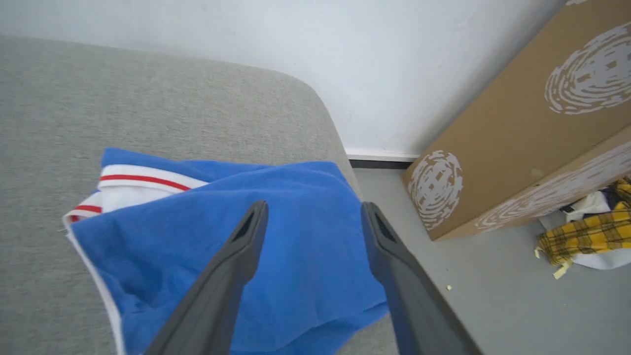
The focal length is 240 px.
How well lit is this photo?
It is evenly and fairly brightly lit, with no harsh shadows.
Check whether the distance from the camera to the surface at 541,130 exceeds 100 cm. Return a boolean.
False
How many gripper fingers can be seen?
Two fingers
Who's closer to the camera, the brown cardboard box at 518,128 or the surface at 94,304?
I'd say the surface at 94,304.
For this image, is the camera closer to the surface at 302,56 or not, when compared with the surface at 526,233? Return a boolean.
True
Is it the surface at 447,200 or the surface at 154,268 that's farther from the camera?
The more distant is the surface at 447,200.
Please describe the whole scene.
A two-fingered gripper is over a crumpled blue cloth with white and red trim, which lies on a grey textured surface. To the right, a brown cardboard box with white swirling prints stands on a grey floor near some yellow and black checked fabric. A plain white wall is in the background.
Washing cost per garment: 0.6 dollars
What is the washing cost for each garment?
The washing cost is 0.6 dollars per garment.
